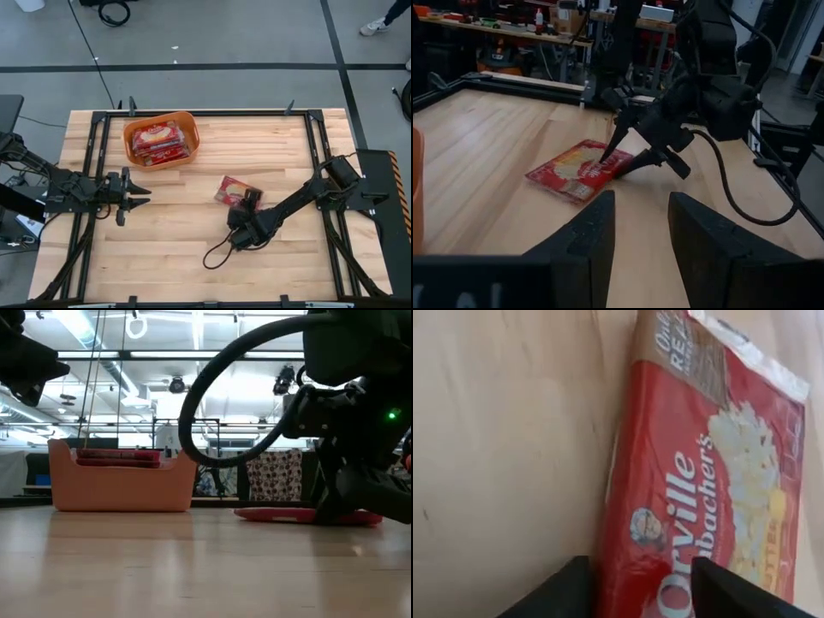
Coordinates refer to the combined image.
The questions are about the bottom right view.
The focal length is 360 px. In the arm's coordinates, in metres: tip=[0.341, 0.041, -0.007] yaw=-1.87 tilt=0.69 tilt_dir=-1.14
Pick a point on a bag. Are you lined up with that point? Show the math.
Bag: at (711, 497)
Going straight down, the gripper lands at: (644, 569)
Gap right in the picture ≈ 0.024 m
Gap up in the picture ≈ 0.023 m
Picture right, in the arm's axes = (cos(yaw), sin(yaw)) = (cos(-1.87), sin(-1.87)) = (-0.295, -0.956)
Picture up, in the arm's axes = (-sin(yaw), cos(yaw)) = (0.956, -0.295)
Move = gap right × picture right + gap up × picture up = 0.024 × (-0.295, -0.956) + 0.023 × (0.956, -0.295) = (0.015, -0.030) m
Target = tip + move = (0.341, 0.041) + (0.015, -0.030) = (0.356, 0.011) m
Length of the move = √(0.015² + (-0.030)²) = 0.034 m
Lined up (within 0.02 m)? 0.034 ≥ 0.02, so no
